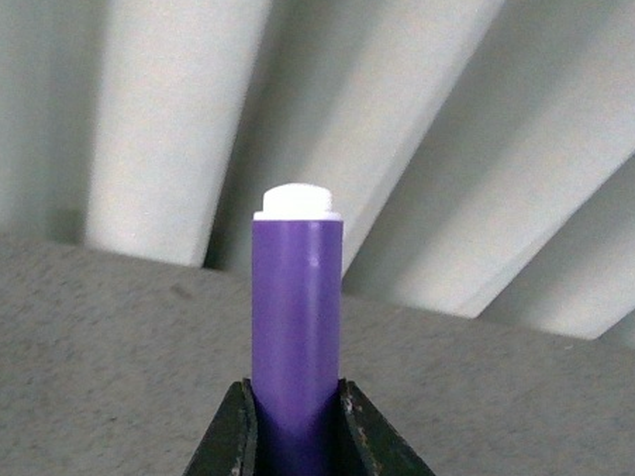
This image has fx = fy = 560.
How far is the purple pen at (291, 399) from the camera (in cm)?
8.7
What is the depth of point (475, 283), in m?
0.429
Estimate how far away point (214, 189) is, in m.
0.364
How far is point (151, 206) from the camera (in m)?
0.369
